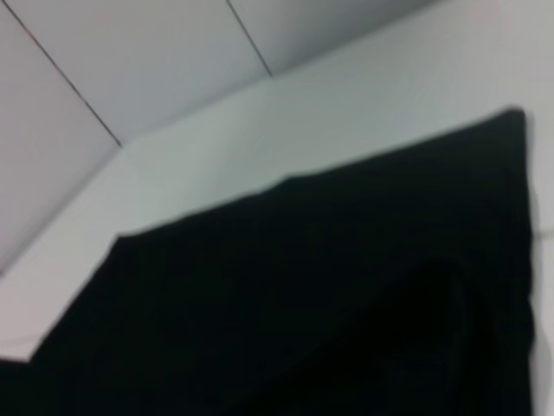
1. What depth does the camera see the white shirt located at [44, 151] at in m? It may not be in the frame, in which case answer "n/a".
n/a
2. The point at [292, 224] and the point at [148, 143]: which one is nearer to the camera?
the point at [292, 224]
3. Do you see a black shirt anywhere?
yes
